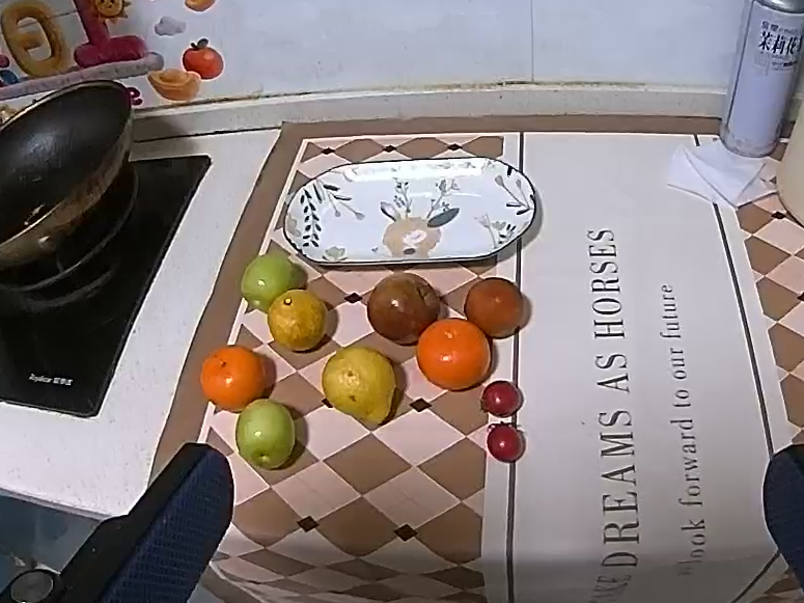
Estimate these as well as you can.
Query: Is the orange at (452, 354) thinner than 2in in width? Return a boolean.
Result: false
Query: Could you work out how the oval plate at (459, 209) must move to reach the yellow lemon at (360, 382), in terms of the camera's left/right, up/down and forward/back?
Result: 2.8in to the left; 6.3in down; 7.7in back
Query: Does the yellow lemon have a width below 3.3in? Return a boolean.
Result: true
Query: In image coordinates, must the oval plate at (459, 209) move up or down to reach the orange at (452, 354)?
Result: down
